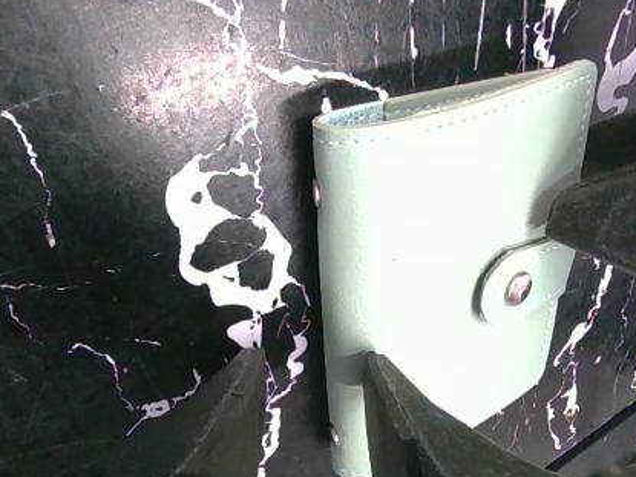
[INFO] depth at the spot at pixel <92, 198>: 112 millimeters.
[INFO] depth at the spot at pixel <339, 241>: 131 millimeters.
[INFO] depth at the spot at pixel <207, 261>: 130 millimeters.
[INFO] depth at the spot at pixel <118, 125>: 109 millimeters.
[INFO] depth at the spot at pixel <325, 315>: 146 millimeters.
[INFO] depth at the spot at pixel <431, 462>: 76 millimeters.
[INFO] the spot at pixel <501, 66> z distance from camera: 153 millimeters.
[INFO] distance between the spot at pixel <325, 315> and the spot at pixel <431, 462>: 72 millimeters.
